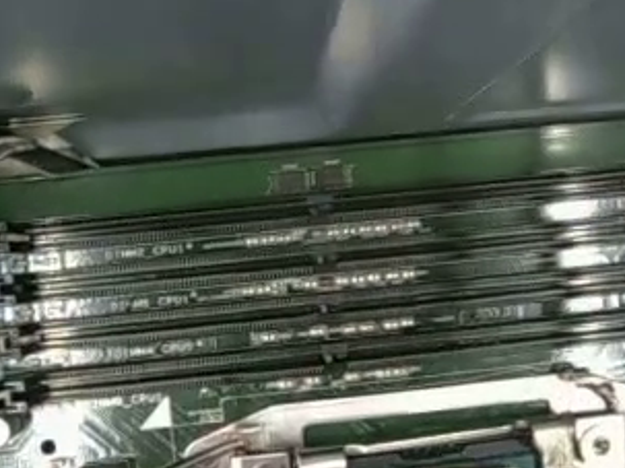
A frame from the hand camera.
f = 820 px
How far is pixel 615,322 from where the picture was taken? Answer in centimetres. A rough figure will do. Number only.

17

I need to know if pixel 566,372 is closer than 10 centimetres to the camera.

No.

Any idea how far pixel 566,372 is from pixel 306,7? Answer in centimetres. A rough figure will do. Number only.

11

